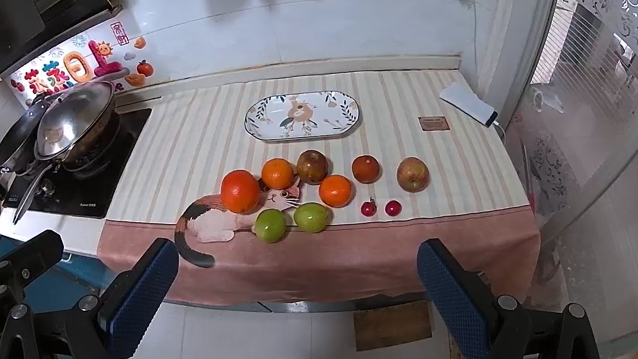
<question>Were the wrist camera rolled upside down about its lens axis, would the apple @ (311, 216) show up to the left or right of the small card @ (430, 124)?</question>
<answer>right</answer>
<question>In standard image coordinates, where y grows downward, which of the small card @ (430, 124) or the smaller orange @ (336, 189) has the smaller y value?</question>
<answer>the small card</answer>
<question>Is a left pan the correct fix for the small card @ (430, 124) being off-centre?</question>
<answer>no</answer>
